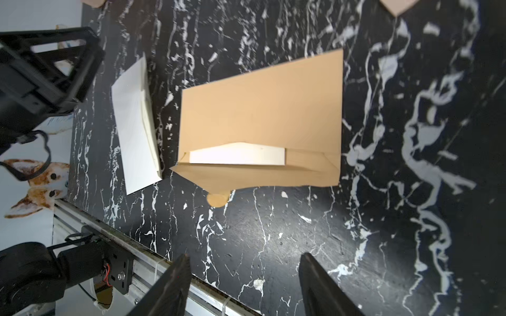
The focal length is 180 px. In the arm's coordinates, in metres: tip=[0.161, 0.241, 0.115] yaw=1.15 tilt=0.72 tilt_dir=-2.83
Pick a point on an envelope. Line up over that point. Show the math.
Envelope: at (276, 105)
Spot straight below the gripper: (297, 216)
Gap right in the picture ≈ -0.022 m
Gap up in the picture ≈ 0.114 m
Picture right, in the arm's axes = (cos(yaw), sin(yaw)) = (cos(1.15), sin(1.15)) = (0.408, 0.913)
Picture up, in the arm's axes = (-sin(yaw), cos(yaw)) = (-0.913, 0.408)
Move = gap right × picture right + gap up × picture up = -0.022 × (0.408, 0.913) + 0.114 × (-0.913, 0.408) = (-0.113, 0.026) m
Goal = tip + move = (0.161, 0.241) + (-0.113, 0.026) = (0.048, 0.267) m
Length of the move = √((-0.113)² + 0.026²) = 0.116 m
Lined up before moving (within 0.02 m)? 0.116 ≥ 0.02, so no
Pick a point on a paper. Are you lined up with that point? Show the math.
Paper: at (130, 90)
Spot straight below the gripper: (297, 216)
Gap right in the picture ≈ -0.306 m
Gap up in the picture ≈ 0.183 m
Picture right, in the arm's axes = (cos(yaw), sin(yaw)) = (cos(1.15), sin(1.15)) = (0.408, 0.913)
Picture up, in the arm's axes = (-sin(yaw), cos(yaw)) = (-0.913, 0.408)
Move = gap right × picture right + gap up × picture up = -0.306 × (0.408, 0.913) + 0.183 × (-0.913, 0.408) = (-0.292, -0.205) m
Goal = tip + move = (0.161, 0.241) + (-0.292, -0.205) = (-0.131, 0.036) m
Length of the move = √((-0.292)² + (-0.205)²) = 0.357 m
Lined up (within 0.02 m)? 0.357 ≥ 0.02, so no
